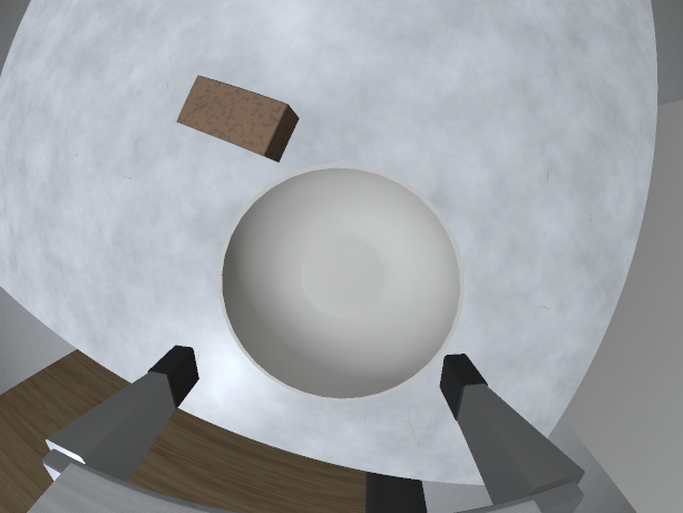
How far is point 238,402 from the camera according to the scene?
10.62 inches

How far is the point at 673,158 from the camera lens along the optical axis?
1.047 feet

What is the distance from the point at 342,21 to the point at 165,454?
0.743m

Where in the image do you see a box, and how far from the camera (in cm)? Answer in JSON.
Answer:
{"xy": [238, 117], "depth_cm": 18.8}

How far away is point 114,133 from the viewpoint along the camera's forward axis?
0.234 m

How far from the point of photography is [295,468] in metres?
0.576

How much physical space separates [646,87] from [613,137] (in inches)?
3.87

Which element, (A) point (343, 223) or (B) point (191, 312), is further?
(B) point (191, 312)

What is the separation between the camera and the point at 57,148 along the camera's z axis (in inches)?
9.47

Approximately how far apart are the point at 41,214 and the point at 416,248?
0.416 meters

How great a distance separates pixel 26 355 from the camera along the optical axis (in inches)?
52.84

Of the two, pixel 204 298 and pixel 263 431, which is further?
pixel 263 431

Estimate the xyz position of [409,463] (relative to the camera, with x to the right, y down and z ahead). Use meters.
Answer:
(0.069, 0.212, 0.271)

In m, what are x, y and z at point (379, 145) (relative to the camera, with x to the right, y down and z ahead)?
(0.028, -0.082, 0.223)

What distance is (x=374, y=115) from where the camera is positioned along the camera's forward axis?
0.718ft

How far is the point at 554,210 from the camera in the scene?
0.220 meters

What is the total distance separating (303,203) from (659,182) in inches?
24.95

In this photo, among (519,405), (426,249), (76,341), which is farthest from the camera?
(76,341)
